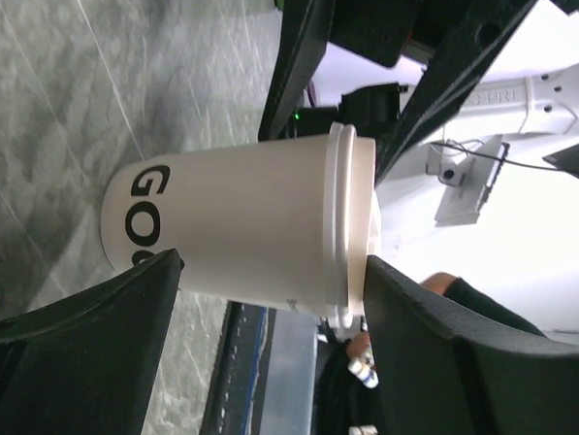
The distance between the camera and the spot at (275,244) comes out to 0.138 metres.
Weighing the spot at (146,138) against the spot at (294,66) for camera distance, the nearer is the spot at (294,66).
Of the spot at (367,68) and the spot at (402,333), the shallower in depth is the spot at (402,333).
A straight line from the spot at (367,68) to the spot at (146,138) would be 0.666 metres long.
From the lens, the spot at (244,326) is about 0.363 metres away.
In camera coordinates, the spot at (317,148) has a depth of 0.146 metres.
